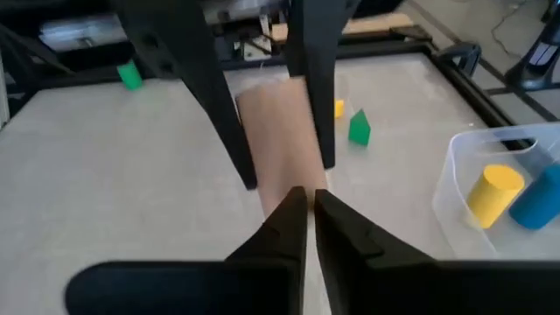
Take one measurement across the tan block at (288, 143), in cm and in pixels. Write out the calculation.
Real span ≈ 2.8 cm
Edge pixels: (251, 153), (317, 137)
Span in pixels = √((317 - 251)² + (153 - 137)²) = 68 px
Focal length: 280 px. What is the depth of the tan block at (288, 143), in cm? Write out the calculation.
Depth = focal length · real span / span in pixels = 280 · 2.8 / 68 = 11.5 cm
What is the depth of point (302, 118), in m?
0.111
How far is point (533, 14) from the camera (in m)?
2.408
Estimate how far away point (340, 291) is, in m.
0.074
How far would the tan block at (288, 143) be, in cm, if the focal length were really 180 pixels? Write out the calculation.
Depth = focal length · real span / span in pixels = 180 · 2.8 / 68 = 7.4 cm
